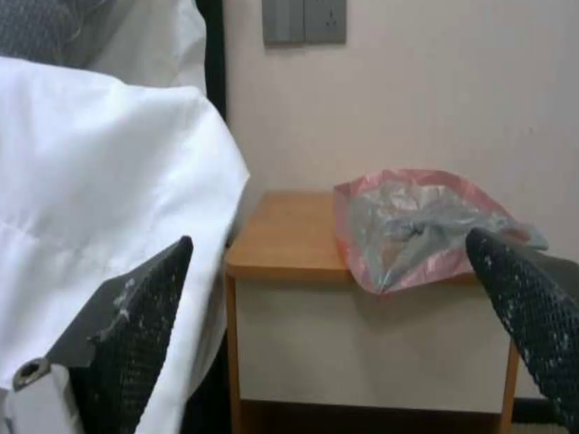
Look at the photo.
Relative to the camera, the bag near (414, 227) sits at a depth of 0.476 m.
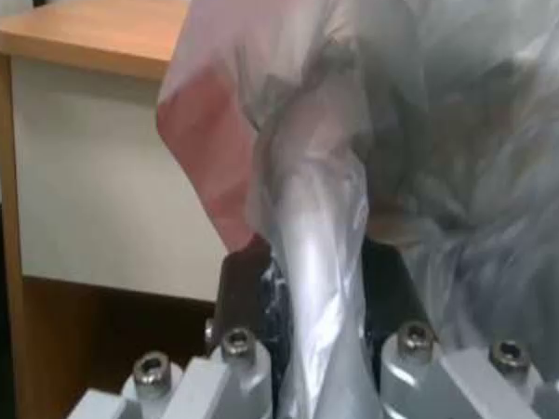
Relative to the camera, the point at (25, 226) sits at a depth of 0.383 m.
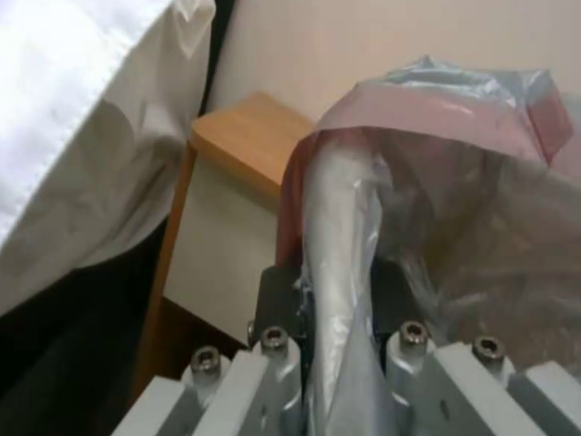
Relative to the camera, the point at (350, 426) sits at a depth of 0.088 m.
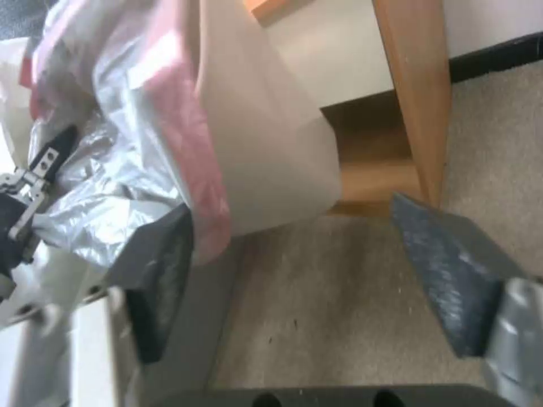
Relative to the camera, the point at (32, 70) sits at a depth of 0.248 m.
